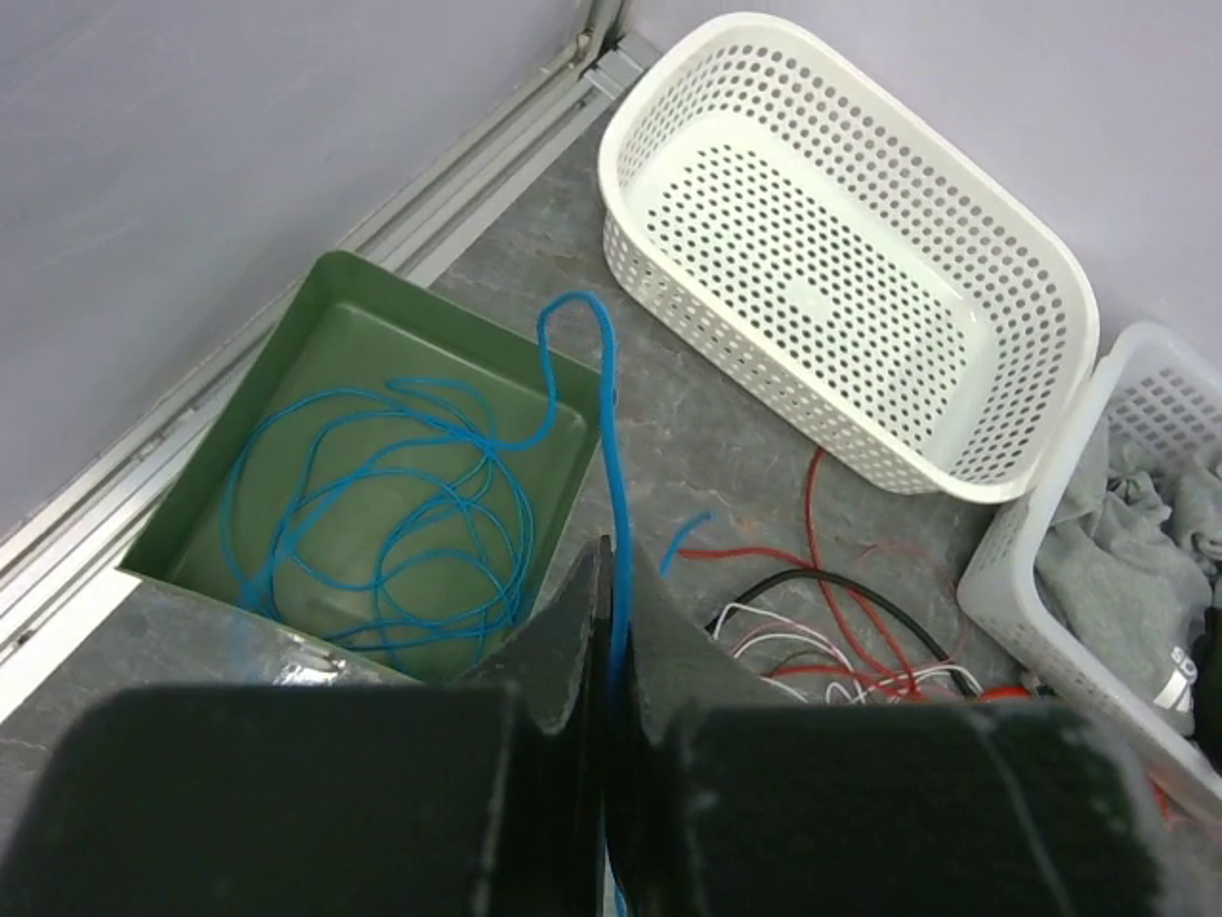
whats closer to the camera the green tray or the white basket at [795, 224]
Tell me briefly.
The green tray sits closer.
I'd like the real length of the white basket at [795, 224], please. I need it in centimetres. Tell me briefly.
34.8 cm end to end.
